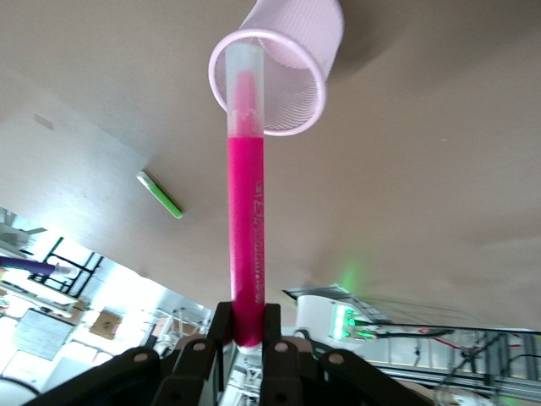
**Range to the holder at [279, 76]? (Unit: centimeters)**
28.4 cm, roughly.

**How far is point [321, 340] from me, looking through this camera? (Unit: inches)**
It's roughly 29.3 in from the lens.

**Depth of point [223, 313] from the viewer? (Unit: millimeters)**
Estimated at 146 mm.

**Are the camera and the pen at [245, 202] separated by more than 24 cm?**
Nope

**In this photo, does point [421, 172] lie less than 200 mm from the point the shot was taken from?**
Nope

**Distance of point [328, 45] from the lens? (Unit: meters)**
Estimated at 0.254 m.

